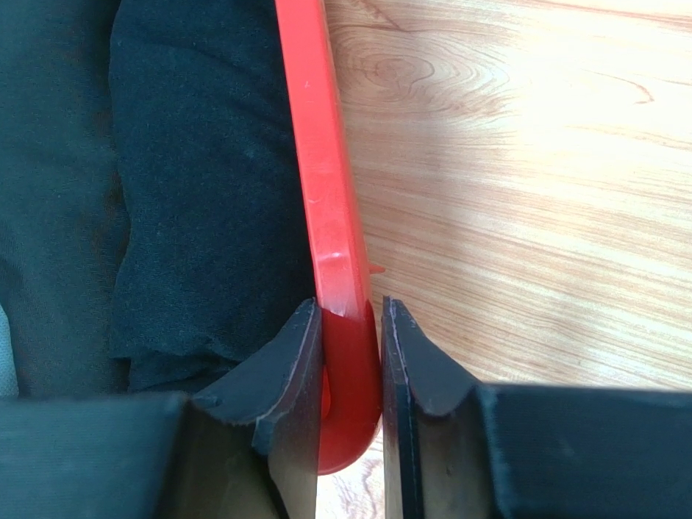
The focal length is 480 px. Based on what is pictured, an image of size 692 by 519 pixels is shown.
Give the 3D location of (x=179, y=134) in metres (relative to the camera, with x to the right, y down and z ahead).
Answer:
(-0.068, -0.051, 0.194)

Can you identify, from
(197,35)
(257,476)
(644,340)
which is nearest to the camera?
(257,476)

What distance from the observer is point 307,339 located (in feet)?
0.368

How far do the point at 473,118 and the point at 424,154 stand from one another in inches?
1.01

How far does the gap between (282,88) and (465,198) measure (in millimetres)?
88

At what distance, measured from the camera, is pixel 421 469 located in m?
0.065

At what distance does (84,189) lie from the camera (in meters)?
0.225

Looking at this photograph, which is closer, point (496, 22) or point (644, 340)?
point (644, 340)

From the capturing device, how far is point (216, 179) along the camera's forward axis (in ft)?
0.615

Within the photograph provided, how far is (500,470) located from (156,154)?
191mm

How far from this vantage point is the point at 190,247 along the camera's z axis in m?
0.182

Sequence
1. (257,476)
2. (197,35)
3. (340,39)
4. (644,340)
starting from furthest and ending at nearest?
(340,39)
(197,35)
(644,340)
(257,476)

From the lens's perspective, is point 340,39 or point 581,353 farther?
point 340,39

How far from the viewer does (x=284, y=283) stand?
177mm

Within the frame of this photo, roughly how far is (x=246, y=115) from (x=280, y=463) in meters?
0.150

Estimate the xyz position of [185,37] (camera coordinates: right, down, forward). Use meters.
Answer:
(-0.069, -0.096, 0.203)

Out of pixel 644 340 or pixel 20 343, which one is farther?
pixel 20 343

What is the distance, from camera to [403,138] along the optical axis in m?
0.212

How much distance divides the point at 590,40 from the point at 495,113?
0.047 metres

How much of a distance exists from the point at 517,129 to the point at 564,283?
0.067 meters

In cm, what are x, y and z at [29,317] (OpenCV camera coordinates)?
(-14.5, 2.7, 21.7)

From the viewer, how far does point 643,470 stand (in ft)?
0.099

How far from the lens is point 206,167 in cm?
18.9
